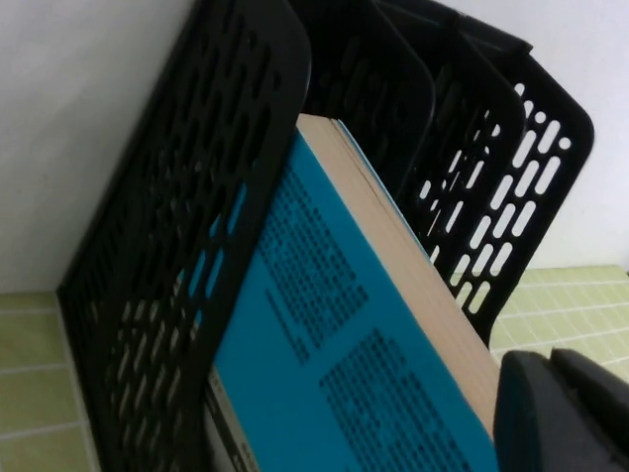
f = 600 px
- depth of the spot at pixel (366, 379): 23 centimeters
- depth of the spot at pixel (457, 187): 44 centimeters
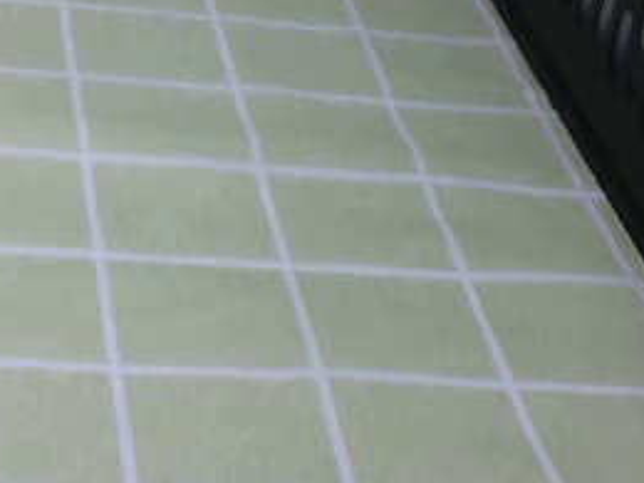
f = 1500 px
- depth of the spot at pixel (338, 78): 47 centimeters
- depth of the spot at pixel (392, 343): 37 centimeters
